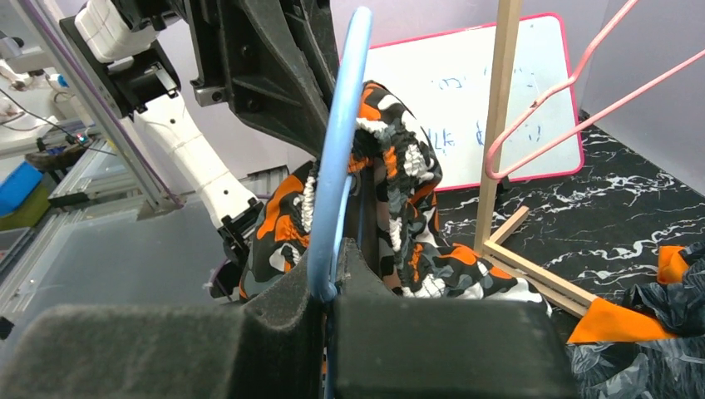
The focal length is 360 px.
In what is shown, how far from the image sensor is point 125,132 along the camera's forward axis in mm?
703

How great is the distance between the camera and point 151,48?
477 millimetres

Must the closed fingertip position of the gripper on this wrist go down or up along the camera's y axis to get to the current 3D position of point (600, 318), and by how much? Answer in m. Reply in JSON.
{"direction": "down", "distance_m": 0.123}

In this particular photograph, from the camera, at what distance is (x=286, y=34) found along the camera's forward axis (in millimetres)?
170

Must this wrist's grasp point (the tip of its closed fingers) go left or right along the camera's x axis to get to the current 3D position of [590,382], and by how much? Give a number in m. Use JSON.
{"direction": "right", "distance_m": 0.280}

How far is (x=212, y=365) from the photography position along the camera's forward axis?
31 millimetres

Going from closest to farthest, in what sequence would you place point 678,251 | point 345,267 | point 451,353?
point 451,353 < point 345,267 < point 678,251

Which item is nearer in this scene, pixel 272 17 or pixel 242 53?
pixel 272 17

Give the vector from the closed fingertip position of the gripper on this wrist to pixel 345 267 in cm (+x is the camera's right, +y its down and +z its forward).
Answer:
(0.6, 0.1, -4.5)

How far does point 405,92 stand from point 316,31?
0.542 meters

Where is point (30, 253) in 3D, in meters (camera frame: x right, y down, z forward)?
(-0.702, 0.110, 0.774)

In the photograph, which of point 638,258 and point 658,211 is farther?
point 658,211

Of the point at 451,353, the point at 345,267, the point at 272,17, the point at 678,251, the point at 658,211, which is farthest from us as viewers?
the point at 658,211

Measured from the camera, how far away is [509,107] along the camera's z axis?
2.162ft

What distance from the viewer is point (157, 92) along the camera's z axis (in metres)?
0.482

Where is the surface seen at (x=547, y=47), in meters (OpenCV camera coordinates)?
(0.355, -0.284, 0.651)

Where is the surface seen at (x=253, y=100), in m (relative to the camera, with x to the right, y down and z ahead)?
(-0.057, -0.059, 0.206)

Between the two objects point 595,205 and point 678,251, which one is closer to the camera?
point 678,251

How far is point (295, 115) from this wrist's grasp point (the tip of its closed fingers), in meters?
0.078

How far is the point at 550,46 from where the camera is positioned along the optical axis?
2.134ft

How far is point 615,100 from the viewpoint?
78.0 cm

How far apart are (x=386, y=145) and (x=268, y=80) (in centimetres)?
7.5

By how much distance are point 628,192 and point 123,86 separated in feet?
2.704

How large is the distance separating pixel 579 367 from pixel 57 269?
92.0 cm

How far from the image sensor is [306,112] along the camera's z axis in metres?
0.179

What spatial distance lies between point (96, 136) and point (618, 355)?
135.3 cm

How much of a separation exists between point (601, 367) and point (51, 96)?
156.5 centimetres
